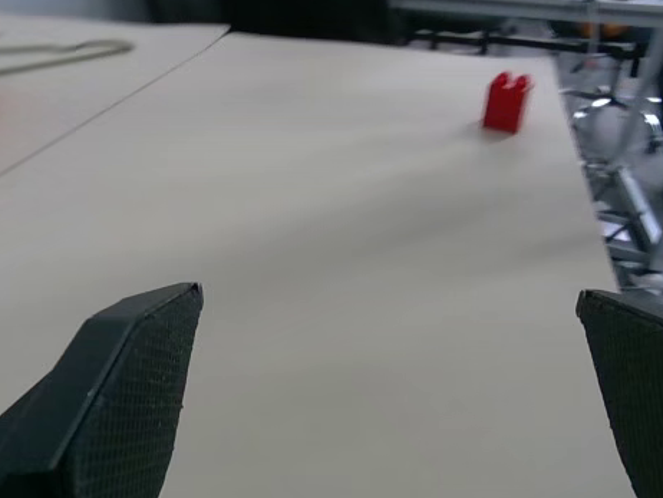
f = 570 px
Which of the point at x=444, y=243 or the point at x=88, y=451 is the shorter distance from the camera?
the point at x=88, y=451

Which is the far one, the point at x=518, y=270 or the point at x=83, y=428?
the point at x=518, y=270

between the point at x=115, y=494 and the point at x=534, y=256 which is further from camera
the point at x=534, y=256

